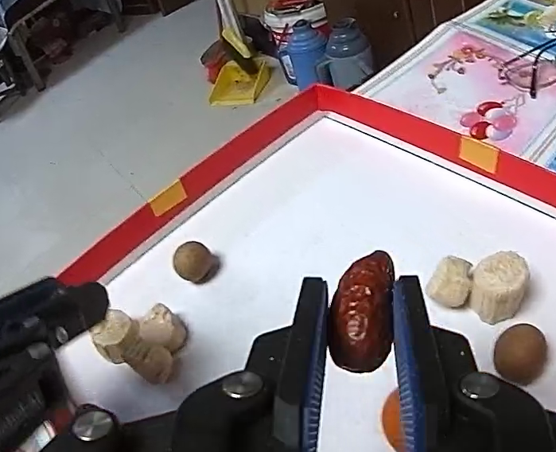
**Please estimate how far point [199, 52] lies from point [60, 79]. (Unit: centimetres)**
They're about 123.1 cm apart.

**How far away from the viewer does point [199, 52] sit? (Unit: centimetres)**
Depth: 257.8 cm.

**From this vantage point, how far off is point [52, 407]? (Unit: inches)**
About 4.6 in from the camera.

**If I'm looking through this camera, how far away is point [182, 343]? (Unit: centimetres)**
Roughly 24.5 cm from the viewpoint.

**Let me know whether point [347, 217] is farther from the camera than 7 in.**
yes

